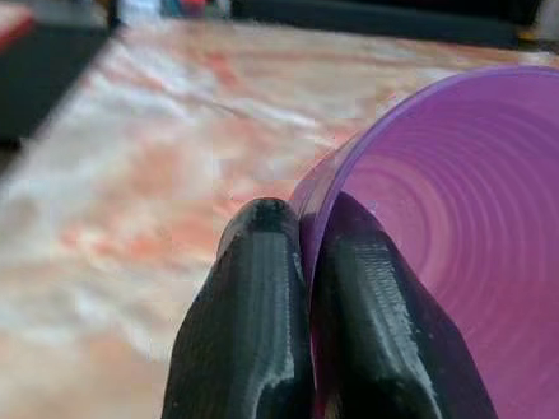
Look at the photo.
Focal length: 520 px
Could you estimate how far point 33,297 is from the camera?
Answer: 284 millimeters.
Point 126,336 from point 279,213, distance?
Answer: 214 millimeters.
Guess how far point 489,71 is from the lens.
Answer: 89 millimeters.
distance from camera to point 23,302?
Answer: 279 millimeters.
